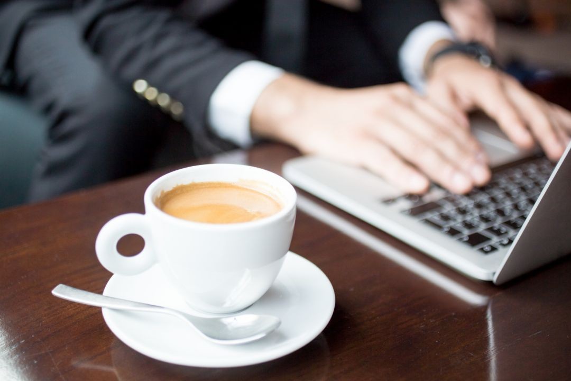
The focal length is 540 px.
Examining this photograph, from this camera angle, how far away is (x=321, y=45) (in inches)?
48.8

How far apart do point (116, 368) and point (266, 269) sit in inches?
4.4

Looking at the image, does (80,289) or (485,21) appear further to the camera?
(485,21)

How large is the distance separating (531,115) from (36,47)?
934mm

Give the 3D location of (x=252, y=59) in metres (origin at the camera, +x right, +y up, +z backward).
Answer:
(-0.05, 0.20, -0.82)

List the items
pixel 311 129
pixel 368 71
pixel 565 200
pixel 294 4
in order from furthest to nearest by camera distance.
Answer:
pixel 368 71, pixel 294 4, pixel 311 129, pixel 565 200

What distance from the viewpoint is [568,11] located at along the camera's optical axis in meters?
2.96

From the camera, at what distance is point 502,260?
1.48 ft

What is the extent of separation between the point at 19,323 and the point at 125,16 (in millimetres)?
706

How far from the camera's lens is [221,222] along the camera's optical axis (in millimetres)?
359

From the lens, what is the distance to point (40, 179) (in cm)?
100

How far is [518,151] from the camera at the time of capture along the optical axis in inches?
29.6

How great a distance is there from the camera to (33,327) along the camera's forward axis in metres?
0.38

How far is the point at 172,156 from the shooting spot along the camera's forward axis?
1.58 meters

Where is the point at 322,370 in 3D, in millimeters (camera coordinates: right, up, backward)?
(24, -114, -340)

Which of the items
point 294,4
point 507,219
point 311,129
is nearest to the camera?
point 507,219

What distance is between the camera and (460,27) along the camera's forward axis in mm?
1286

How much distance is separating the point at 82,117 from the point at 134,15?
211 mm

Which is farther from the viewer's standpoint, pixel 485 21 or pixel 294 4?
pixel 485 21

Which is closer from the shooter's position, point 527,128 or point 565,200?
point 565,200

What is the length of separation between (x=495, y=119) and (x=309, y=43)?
56 centimetres

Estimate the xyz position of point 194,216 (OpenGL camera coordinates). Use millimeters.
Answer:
(-61, -17, -362)

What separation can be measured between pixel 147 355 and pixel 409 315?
0.19m
